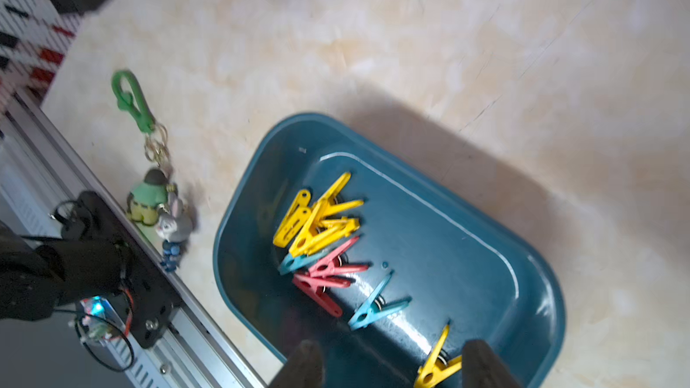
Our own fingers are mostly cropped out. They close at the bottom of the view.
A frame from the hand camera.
With respect to the fingers, the clothespins at <326, 235> are located on the left.
The lone yellow clothespin at <435, 366> lies to the gripper's right.
The estimated depth of the lone yellow clothespin at <435, 366> from the camera is 241 millimetres.
